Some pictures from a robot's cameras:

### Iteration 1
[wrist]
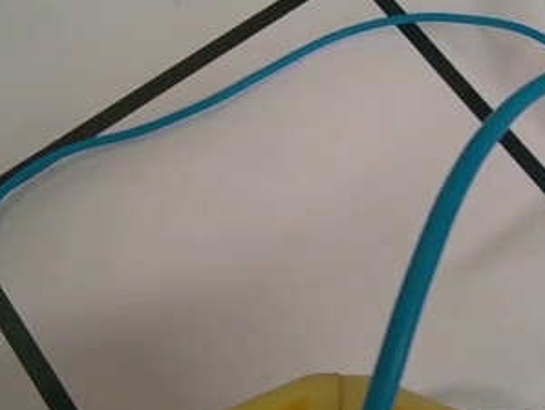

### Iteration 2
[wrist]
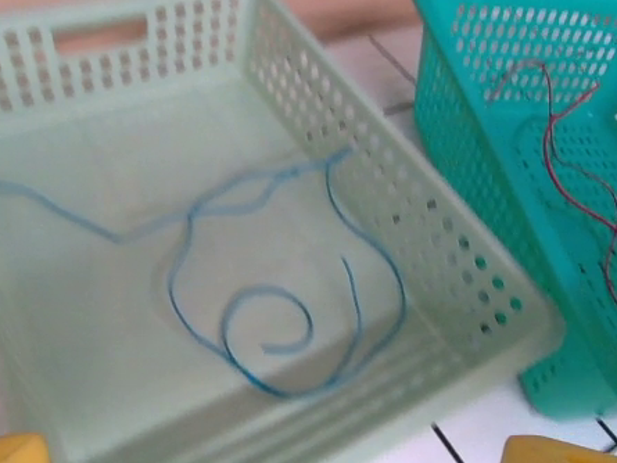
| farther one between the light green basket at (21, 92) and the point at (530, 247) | the light green basket at (21, 92) |
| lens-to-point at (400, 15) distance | 61.4 cm |
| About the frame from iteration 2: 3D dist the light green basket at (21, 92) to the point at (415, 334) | 31.4 cm |
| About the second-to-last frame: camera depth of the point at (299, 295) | 13.9 cm |
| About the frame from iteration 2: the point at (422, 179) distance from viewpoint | 33.4 cm |
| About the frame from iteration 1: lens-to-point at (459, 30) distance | 15.4 cm |
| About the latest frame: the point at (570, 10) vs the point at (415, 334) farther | the point at (570, 10) |
